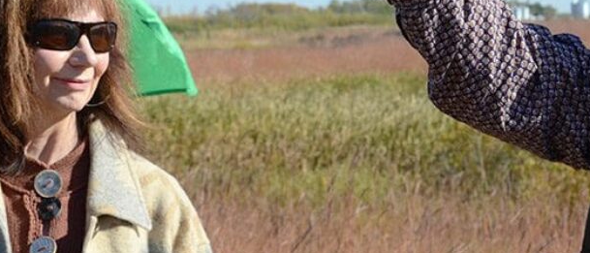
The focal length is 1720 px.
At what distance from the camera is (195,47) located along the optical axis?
45.0 metres

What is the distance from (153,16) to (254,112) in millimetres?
11743

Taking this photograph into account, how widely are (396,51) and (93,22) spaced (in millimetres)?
33660

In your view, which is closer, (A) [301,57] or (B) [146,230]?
(B) [146,230]

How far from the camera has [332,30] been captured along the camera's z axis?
183 ft

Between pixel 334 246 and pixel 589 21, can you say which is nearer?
pixel 334 246

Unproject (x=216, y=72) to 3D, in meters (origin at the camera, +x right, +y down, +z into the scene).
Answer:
(-1.47, -1.02, 32.53)

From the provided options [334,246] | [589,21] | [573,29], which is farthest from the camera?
[589,21]

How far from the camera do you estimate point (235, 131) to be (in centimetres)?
1601

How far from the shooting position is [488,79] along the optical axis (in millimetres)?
3245

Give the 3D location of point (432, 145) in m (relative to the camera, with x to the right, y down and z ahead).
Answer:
(1.15, 0.16, 14.44)

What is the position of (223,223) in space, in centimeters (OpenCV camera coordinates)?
(-39, 52, 940)

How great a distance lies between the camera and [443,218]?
972 cm

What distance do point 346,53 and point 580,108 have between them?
3437 centimetres

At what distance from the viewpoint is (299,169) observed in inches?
549

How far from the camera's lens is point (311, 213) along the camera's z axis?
9724 millimetres

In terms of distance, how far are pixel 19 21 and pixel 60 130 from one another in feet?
0.86

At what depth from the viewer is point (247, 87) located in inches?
1026

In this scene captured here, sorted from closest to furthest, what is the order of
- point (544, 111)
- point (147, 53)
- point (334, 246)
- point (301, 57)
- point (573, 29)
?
point (544, 111), point (147, 53), point (334, 246), point (301, 57), point (573, 29)

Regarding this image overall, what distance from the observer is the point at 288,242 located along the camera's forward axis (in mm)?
8622

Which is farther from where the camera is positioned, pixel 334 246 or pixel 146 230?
pixel 334 246

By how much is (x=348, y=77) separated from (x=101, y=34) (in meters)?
24.5

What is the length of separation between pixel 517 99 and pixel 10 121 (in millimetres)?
1157
